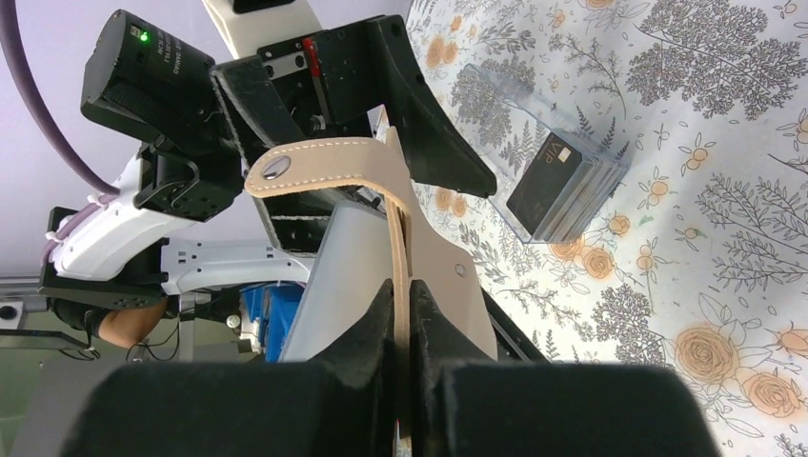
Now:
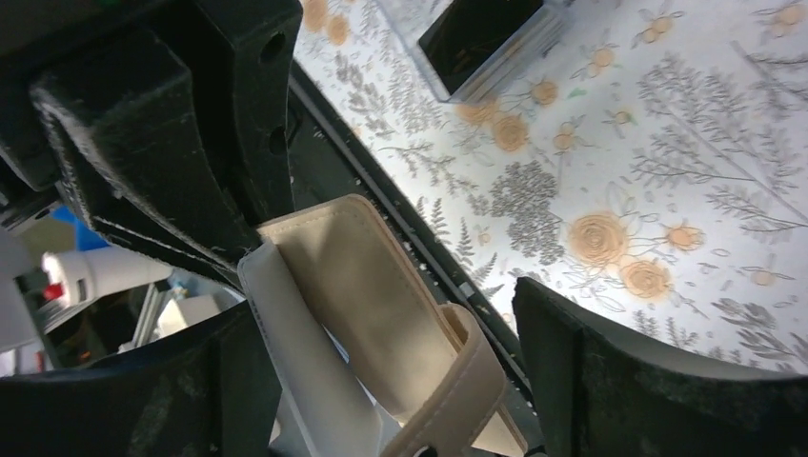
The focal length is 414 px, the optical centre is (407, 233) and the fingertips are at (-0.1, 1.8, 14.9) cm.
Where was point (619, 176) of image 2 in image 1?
[706, 286]
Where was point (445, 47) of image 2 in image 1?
[525, 201]
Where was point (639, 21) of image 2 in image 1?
[680, 155]
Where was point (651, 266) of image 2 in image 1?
[773, 378]
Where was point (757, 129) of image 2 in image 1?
out of view
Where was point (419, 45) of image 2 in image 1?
[506, 203]
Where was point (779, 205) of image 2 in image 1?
out of view
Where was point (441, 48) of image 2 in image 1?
[522, 202]
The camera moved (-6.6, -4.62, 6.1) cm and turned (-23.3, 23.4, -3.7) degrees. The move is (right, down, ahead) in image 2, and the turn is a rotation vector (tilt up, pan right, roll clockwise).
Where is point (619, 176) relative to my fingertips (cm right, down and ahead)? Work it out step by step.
Same point in image 1: (706, 286)
Lens distortion: small
Corrected for the turn = (706, 286) rotated by (23.3, -23.4, 3.7) degrees = (503, 129)
Shift in x = 503 − 619 = -116 px
Pixels from centre = 503 − 407 = 96 px
Depth = (focal length × move right − pixels from centre × move ahead) ÷ shift = (414 × (-6.6) − 96 × 6.1) ÷ (-116) = (-2732.4 − 585.6) ÷ (-116) = -3318 ÷ (-116) = 28.6 cm
Right of the camera ≈ 14.8 cm
Down from the camera ≈ -4.0 cm
Offset = (right, down, depth) − fingertips = (14.8, -4.0, 28.6) − (-0.1, 1.8, 14.9) = (14.9, -5.8, 13.7) cm
Between the fingers? no
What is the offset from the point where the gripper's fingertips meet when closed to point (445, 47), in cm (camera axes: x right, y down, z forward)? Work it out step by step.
Same point in image 1: (525, 201)
Lens distortion: small
Corrected for the turn = (525, 201) rotated by (23.3, -23.4, 3.7) degrees = (362, 21)
Shift in x = 362 − 445 = -83 px
Pixels from centre = 362 − 407 = -45 px
Depth = (focal length × move right − pixels from centre × move ahead) ÷ shift = (414 × (-6.6) − (-45) × 6.1) ÷ (-83) = (-2732.4 − (-274.5)) ÷ (-83) = -2457.9 ÷ (-83) = 29.6 cm
Right of the camera = (x − centre x) × depth ÷ focal length = (445 − 407) × 29.6 ÷ 414 = 2.7 cm
Down from the camera = (y − centre y) × depth ÷ focal length = (47 − 233) × 29.6 ÷ 414 = -13.3 cm
Offset = (right, down, depth) − fingertips = (2.7, -13.3, 29.6) − (-0.1, 1.8, 14.9) = (2.8, -15.1, 14.7) cm
Between the fingers? no
